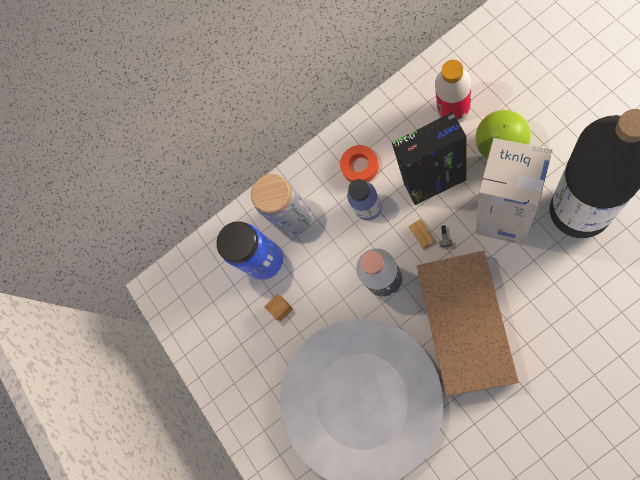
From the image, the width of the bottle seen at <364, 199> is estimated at 4.1 cm.
